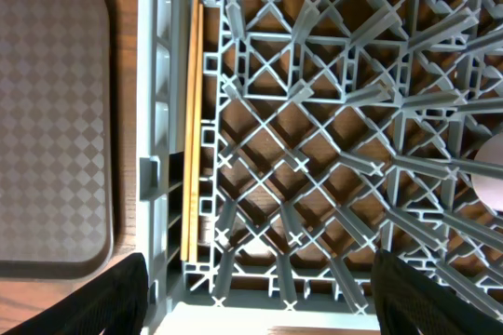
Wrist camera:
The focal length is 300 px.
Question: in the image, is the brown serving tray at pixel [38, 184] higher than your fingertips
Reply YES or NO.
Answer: YES

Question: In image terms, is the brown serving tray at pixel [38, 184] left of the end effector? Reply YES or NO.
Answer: YES

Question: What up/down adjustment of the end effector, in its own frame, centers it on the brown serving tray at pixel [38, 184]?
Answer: down by 2.8 inches

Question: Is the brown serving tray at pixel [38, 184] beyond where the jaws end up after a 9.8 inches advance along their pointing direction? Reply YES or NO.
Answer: NO

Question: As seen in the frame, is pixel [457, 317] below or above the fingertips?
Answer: below

